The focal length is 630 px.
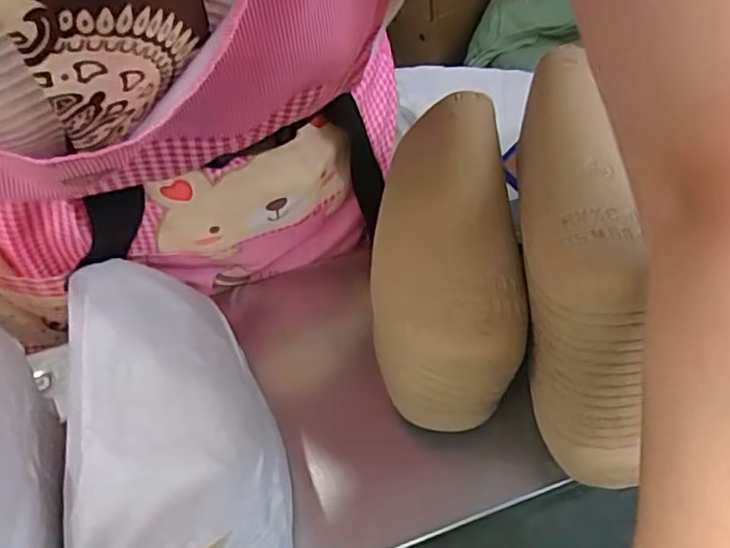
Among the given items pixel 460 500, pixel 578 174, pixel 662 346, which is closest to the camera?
pixel 662 346

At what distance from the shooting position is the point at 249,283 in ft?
1.779

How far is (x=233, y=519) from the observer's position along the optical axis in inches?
14.06

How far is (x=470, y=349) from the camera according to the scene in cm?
35.5

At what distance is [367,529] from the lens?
1.362ft

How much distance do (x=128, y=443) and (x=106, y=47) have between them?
8.96 inches

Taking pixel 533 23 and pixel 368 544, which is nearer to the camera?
pixel 368 544

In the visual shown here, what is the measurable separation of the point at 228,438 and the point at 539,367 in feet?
0.613

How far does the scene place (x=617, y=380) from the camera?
314 mm

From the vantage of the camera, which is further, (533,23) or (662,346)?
(533,23)

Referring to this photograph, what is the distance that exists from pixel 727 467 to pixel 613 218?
15.6 cm

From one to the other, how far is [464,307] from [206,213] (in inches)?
7.01

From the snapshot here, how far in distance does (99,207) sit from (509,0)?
3.475 ft

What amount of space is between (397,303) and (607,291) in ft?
0.462

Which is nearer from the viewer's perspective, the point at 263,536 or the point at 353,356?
the point at 263,536

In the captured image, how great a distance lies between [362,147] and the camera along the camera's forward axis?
18.61 inches

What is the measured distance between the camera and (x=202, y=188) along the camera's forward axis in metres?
0.402

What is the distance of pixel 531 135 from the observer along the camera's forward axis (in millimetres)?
395

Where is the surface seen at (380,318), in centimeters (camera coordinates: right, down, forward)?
(1.2, 2.9, 41.5)

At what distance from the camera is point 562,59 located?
0.371m

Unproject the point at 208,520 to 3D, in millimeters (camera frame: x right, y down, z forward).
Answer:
(-79, 128, 344)

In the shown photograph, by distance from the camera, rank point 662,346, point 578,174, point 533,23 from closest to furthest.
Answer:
1. point 662,346
2. point 578,174
3. point 533,23

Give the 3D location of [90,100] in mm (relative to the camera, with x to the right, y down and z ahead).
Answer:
(-85, -55, 212)
